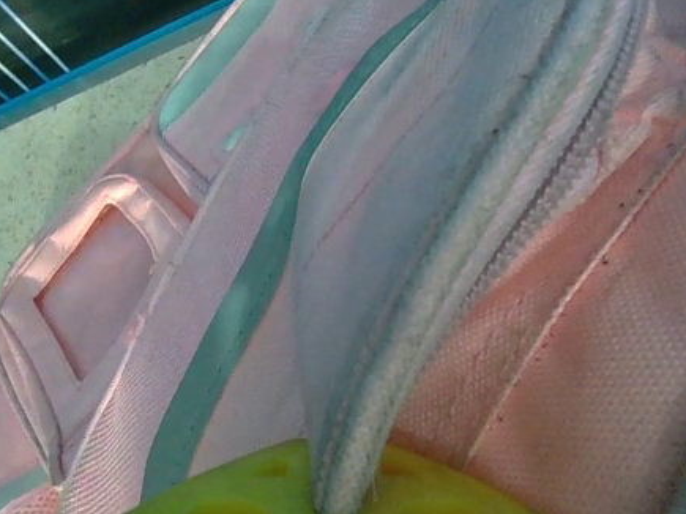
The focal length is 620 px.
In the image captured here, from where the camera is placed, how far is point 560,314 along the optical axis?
83mm

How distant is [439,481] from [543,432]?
15 millimetres

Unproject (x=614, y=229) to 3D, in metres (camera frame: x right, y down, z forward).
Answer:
(0.036, -0.004, 0.083)

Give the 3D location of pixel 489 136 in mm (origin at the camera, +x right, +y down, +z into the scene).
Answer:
(18, -15, 75)

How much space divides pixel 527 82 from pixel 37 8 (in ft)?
1.49

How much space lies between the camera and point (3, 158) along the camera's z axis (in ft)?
1.47

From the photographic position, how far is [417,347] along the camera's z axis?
7.2 cm

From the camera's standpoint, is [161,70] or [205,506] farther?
[161,70]

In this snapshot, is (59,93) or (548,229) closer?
(548,229)

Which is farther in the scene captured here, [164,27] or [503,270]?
[164,27]

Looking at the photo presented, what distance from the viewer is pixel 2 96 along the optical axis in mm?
479

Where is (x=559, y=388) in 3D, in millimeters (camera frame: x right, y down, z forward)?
(28, 17, 80)

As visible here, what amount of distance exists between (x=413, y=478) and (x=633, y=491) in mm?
25

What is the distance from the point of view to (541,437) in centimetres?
8.0

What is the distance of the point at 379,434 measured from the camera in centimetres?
7.1

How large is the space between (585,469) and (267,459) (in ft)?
0.13

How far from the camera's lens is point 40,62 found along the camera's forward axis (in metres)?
0.46

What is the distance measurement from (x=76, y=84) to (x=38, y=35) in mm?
43

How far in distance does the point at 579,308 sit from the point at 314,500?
0.04 meters

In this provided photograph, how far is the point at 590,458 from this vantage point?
7.5 centimetres

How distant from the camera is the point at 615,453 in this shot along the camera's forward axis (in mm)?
73
